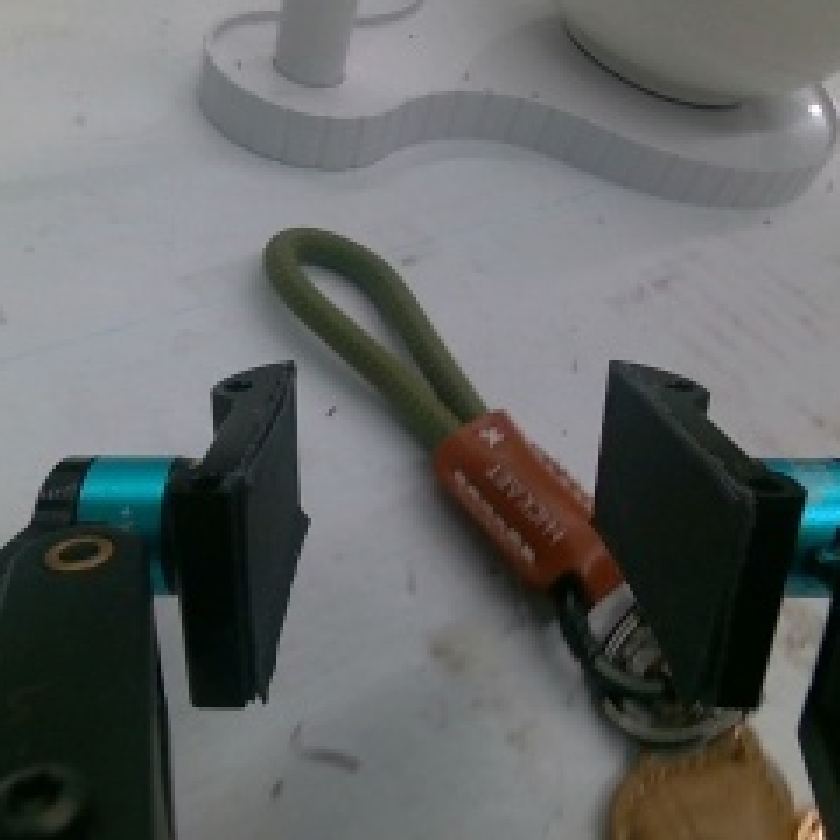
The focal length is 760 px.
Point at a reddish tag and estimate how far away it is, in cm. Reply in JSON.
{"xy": [505, 481], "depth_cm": 14.0}
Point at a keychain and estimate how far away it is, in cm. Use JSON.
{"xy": [701, 792], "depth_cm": 12.0}
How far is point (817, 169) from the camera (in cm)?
26.8
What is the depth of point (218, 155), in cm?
19.9
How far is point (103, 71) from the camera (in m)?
0.210
